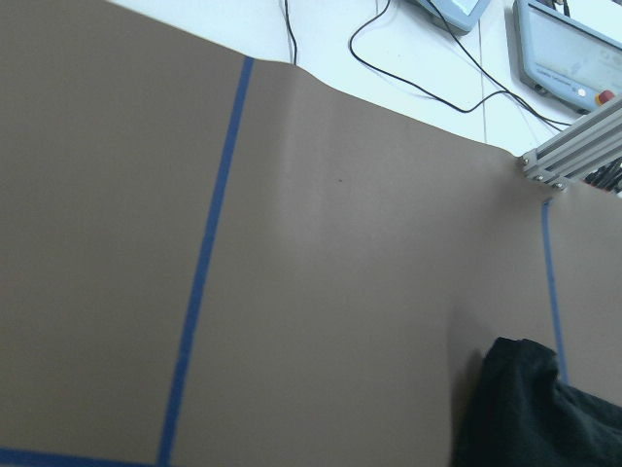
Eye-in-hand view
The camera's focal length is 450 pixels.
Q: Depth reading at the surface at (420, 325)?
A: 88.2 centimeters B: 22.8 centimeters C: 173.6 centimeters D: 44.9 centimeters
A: D
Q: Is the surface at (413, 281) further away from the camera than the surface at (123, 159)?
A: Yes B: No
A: A
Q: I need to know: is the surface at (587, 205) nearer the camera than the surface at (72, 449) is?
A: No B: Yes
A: A
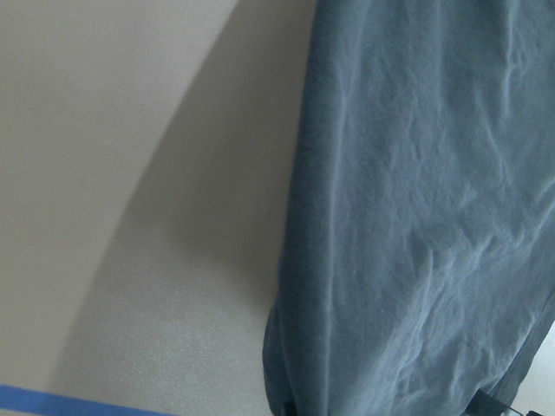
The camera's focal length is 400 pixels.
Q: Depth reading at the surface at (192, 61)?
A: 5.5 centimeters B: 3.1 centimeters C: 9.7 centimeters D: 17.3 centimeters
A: D
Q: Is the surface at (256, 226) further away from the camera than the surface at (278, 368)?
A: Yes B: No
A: A
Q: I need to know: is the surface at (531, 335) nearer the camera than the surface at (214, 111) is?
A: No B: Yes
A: A
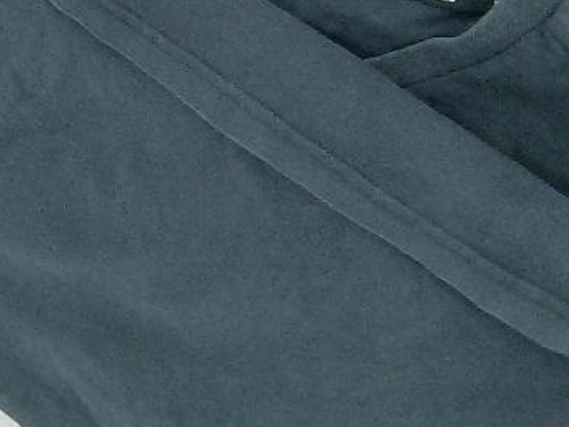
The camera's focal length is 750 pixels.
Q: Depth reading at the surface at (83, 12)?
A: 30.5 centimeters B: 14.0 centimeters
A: A
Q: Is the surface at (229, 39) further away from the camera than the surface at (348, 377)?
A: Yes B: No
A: B
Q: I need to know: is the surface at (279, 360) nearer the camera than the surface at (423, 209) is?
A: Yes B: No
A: B
